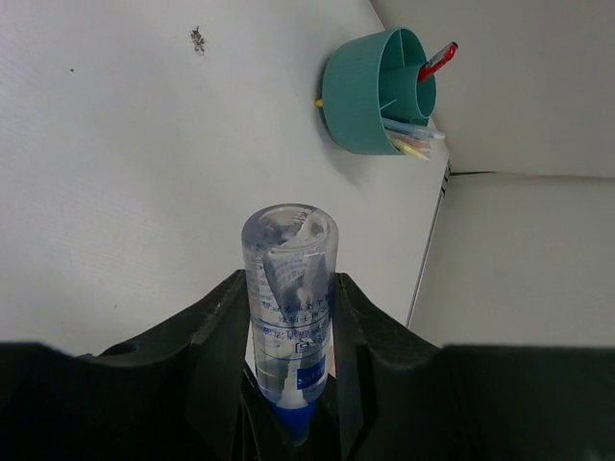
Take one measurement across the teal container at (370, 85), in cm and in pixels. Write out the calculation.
Real size ≈ 13.5 cm
Edge pixels: (379, 33), (379, 154)
Apparent size = 154 − 33 = 121 px
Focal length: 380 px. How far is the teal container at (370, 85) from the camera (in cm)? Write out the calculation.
Distance = focal length × real size ÷ apparent size = 380 × 13.5 ÷ 121 = 42.4 cm
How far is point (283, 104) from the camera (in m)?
0.428
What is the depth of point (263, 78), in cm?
40.1
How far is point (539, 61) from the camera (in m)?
0.556
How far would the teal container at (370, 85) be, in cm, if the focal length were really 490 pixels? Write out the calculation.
Distance = focal length × real size ÷ apparent size = 490 × 13.5 ÷ 121 = 54.7 cm
